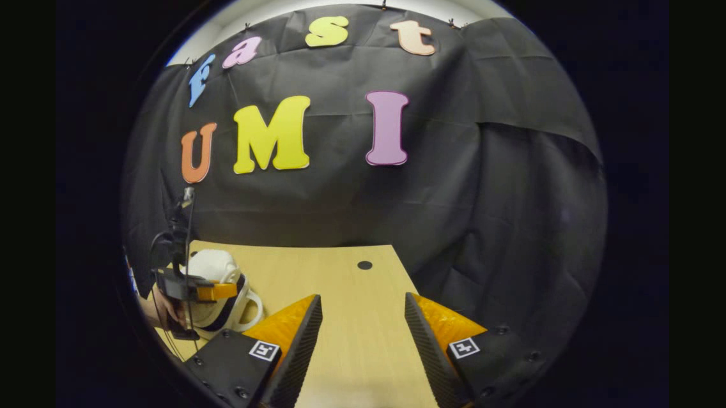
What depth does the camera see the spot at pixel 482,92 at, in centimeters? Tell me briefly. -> 75.0 cm from the camera.
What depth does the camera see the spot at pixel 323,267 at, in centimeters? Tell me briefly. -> 71.3 cm from the camera.
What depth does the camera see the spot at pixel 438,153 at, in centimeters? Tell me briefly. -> 83.2 cm from the camera.
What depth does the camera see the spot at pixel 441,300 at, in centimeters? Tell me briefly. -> 105.0 cm from the camera.
